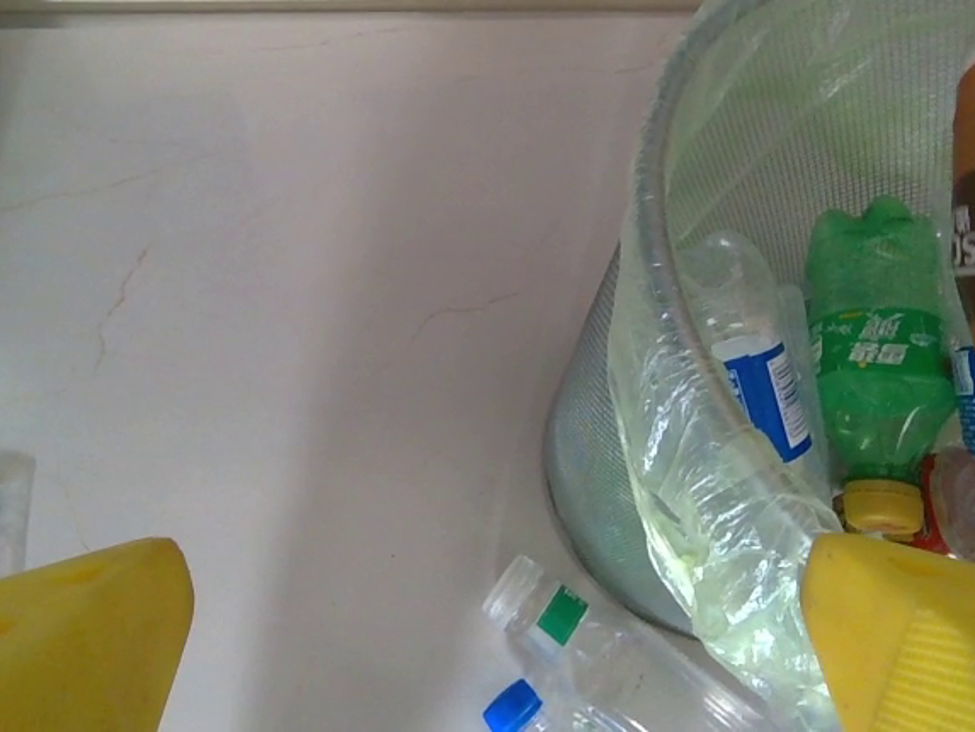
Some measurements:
With respect to the fingertips, the green tag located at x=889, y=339 shows up on the right side of the frame.
Along the image's vertical axis, the bottle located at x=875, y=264 is displaced from the blue label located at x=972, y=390 in this direction: up.
Keeping the gripper fixed, to line up with it the bottle would have to be pushed in this view to the left.
For the blue label to line up with the gripper, a person would need to move it in this view to the left.
